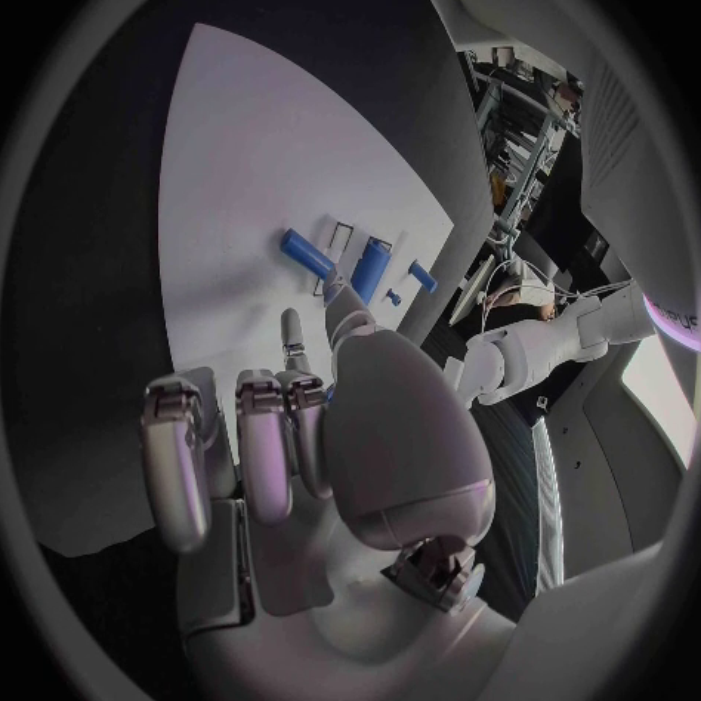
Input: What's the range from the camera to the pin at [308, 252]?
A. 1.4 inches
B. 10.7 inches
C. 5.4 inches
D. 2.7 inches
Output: C
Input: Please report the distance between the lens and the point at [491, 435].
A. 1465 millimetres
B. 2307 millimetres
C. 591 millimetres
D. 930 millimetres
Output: A
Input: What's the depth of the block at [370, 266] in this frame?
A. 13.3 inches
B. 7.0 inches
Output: B
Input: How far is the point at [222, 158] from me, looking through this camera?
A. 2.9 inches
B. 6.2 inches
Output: A
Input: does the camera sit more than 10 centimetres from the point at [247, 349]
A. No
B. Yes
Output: B
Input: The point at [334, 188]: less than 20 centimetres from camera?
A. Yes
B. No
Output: A
